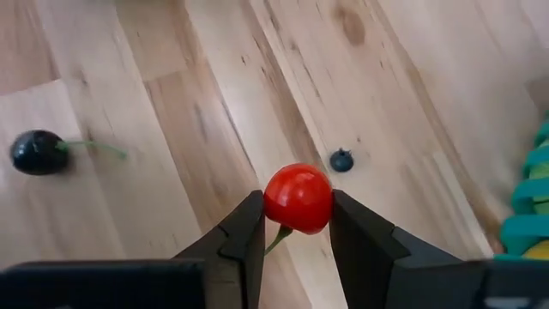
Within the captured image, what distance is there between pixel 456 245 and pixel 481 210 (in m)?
0.03

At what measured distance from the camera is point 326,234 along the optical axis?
0.18m

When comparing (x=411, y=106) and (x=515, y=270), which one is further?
(x=411, y=106)

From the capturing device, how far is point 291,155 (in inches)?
7.24

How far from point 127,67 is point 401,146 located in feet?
0.63

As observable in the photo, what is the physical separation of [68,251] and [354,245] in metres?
0.16

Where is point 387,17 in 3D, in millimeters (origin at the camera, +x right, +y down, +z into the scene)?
(86, -108, 214)

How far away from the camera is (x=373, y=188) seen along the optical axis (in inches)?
7.44

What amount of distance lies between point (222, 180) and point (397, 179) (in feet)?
0.39

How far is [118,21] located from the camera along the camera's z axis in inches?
7.17

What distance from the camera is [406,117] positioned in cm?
20.2

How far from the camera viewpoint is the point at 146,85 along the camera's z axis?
0.18 meters

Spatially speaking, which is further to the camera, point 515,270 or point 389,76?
point 389,76

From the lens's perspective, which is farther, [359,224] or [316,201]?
[316,201]

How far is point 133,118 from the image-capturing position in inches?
6.81

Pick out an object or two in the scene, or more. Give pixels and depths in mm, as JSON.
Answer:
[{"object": "red cherry", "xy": [298, 197], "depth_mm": 96}]

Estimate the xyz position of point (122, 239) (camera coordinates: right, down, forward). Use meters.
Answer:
(-0.090, 0.048, 0.160)

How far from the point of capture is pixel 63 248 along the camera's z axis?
155 mm
